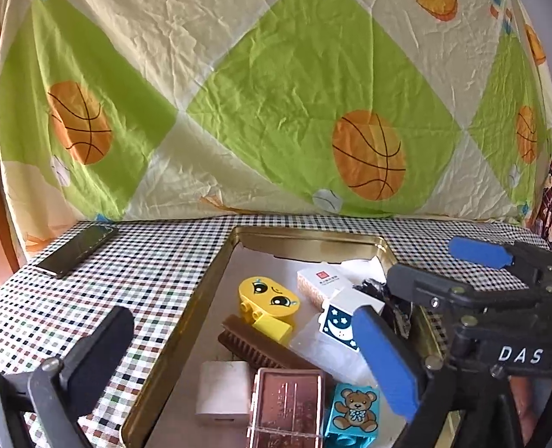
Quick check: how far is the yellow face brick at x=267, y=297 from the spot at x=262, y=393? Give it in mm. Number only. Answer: 104
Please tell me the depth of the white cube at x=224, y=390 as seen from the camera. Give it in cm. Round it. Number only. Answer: 14
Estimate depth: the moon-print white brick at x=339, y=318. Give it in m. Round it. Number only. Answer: 0.19
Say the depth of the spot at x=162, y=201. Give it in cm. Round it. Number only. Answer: 43
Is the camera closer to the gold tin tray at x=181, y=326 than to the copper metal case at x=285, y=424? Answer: Nope
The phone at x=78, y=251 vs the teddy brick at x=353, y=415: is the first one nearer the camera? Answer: Nope
